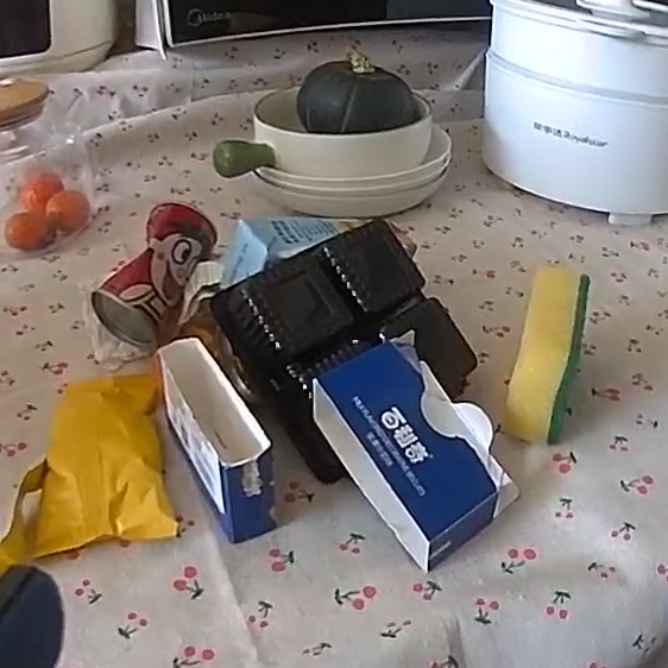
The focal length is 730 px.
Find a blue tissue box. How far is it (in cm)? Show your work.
Pixel: (411, 454)
Edge pixels: (347, 357), (477, 533)
Size in the image = √((477 - 347)² + (533 - 357)²) = 219 px
Real size ≈ 10.1 cm
Distance from the camera = focal length × real size / size in the image = 730 × 10.1 / 219 = 33.7 cm
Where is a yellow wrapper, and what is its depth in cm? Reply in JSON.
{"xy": [102, 472], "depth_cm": 33.8}
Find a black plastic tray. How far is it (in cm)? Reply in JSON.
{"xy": [340, 306], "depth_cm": 36.8}
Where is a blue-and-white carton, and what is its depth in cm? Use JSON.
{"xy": [221, 442], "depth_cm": 30.9}
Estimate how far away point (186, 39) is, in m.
0.605
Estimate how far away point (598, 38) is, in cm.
50.5
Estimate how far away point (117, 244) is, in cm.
55.8
